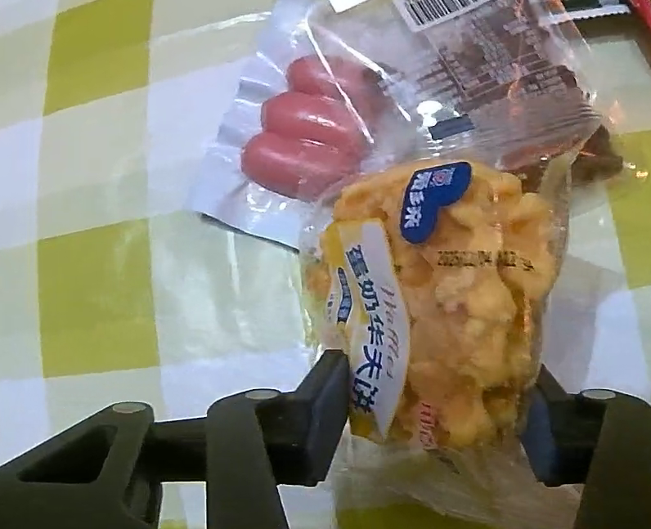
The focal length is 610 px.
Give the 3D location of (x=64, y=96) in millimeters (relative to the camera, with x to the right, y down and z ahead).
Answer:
(-118, -71, 246)

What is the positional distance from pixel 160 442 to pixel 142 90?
7.06 inches

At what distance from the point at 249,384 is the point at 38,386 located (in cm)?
9.0

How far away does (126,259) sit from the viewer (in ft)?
0.730

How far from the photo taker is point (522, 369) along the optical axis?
12.4 centimetres

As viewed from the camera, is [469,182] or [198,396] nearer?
[469,182]

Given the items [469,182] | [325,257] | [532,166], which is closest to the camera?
[469,182]

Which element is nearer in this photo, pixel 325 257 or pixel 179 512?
pixel 325 257

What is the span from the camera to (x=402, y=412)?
134mm

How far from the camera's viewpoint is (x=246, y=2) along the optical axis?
23.5 centimetres

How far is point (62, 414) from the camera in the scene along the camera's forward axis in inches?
8.52

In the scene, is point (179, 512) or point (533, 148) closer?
point (533, 148)

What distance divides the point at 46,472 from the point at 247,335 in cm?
12.7

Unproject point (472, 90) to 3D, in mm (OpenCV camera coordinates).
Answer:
(47, -56, 188)

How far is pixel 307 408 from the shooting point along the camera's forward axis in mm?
110

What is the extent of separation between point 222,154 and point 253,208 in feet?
0.081

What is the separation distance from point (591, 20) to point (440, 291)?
14.3 cm

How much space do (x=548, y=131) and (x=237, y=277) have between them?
11.6 cm

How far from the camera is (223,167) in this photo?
0.704 feet

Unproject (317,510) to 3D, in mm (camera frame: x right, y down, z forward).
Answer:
(-5, 83, 195)

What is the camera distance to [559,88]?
0.608 ft

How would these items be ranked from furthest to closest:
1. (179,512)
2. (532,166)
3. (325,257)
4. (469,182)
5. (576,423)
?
(179,512) > (532,166) > (325,257) > (469,182) > (576,423)

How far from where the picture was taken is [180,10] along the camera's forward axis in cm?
24.1
